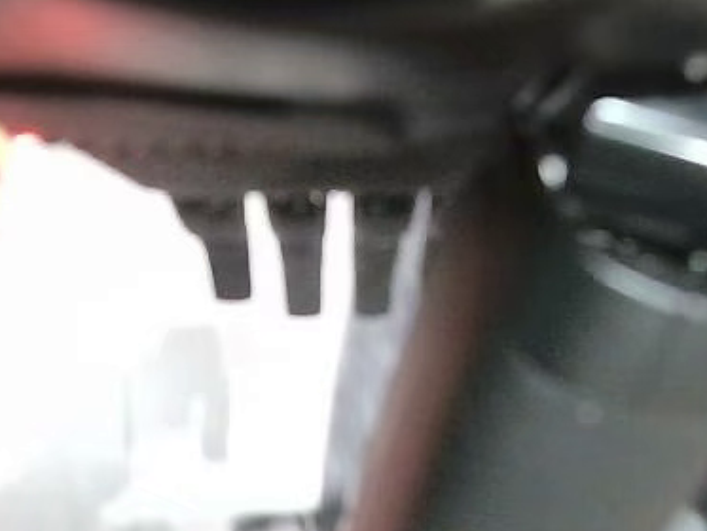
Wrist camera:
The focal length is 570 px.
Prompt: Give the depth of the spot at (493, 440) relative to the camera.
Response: 2.9 in

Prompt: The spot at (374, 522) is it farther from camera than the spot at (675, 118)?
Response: Yes

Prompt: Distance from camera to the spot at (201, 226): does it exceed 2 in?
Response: Yes

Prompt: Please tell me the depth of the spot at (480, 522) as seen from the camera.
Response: 3.2 in

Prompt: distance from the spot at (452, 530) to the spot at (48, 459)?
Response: 23.5 in

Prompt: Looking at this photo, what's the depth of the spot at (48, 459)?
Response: 22.1 in

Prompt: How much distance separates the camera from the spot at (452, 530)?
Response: 3.3 in

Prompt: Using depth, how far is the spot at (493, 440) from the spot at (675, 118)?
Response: 1.6 in

